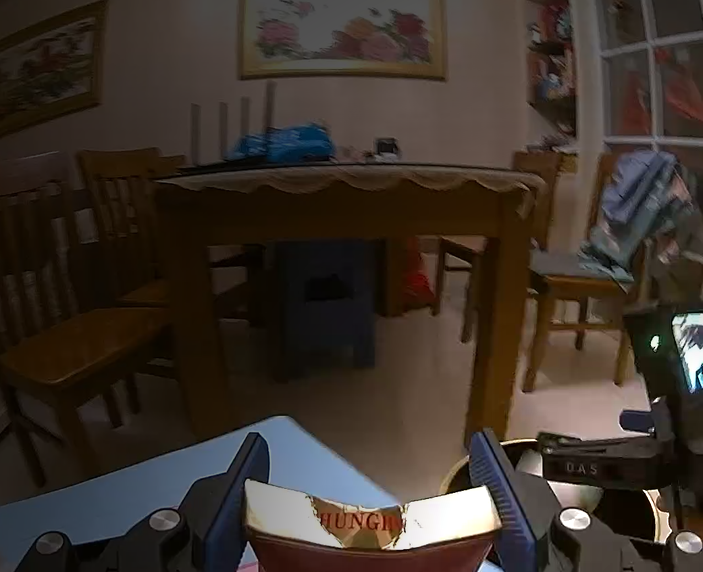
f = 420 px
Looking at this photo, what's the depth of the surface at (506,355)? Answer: 0.96 m
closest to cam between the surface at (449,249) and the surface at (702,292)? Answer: the surface at (702,292)
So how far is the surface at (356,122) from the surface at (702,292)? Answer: 1.95 m
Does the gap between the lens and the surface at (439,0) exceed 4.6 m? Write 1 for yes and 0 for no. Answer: 0
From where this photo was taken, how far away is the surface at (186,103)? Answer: 2.06 m
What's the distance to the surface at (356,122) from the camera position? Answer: 2.24 m
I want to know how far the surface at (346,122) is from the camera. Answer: 2.24 m
